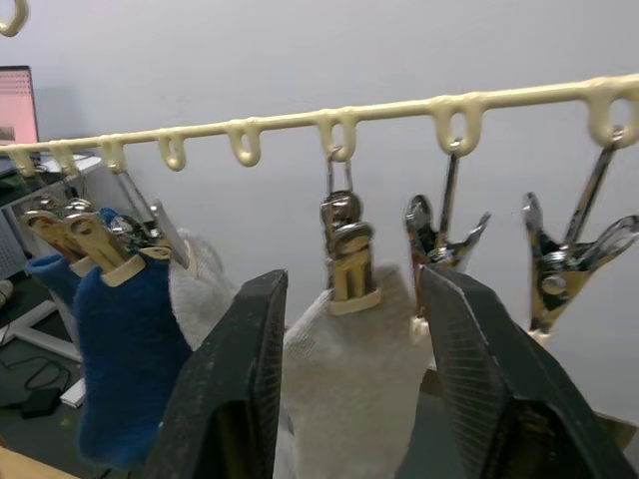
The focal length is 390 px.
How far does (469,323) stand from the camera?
2.91 inches

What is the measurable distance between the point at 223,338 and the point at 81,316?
17.2 centimetres

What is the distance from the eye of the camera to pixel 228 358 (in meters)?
0.066

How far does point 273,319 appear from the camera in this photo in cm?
7.9

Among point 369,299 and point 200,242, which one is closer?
point 369,299

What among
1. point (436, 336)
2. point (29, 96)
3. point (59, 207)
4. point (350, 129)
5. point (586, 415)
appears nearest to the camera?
point (586, 415)

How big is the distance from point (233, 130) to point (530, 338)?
13.1 centimetres

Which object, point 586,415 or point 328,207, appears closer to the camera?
point 586,415

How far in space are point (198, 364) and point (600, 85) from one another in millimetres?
137

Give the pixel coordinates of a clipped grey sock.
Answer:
[349, 370]

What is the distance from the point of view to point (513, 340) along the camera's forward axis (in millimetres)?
68

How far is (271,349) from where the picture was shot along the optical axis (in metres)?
0.074

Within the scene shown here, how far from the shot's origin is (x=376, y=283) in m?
0.149

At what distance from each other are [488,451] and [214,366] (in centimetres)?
4.9

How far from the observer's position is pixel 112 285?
8.00 inches

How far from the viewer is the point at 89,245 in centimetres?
19.5

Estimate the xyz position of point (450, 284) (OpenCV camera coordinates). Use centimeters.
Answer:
(2.9, 1.0, 8.6)

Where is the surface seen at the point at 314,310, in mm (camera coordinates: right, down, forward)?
(-2, 29, 154)
